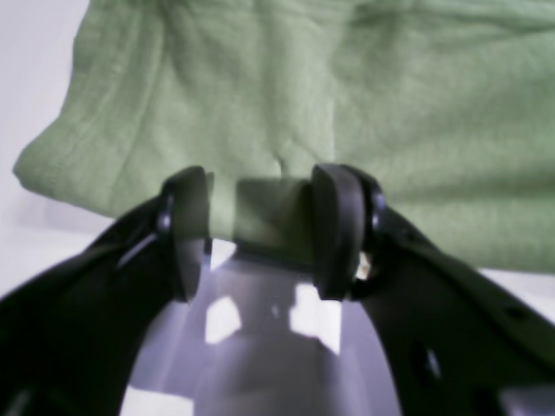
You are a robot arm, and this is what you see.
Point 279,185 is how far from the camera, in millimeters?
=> Roughly 133 millimeters.
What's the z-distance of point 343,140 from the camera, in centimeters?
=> Roughly 14.2 centimeters.
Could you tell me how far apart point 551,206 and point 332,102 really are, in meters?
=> Roughly 0.096 meters.
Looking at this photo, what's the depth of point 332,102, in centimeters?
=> Roughly 14.1 centimeters.
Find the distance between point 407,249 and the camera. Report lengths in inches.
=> Roughly 2.9 inches.
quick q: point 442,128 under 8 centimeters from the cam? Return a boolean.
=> False
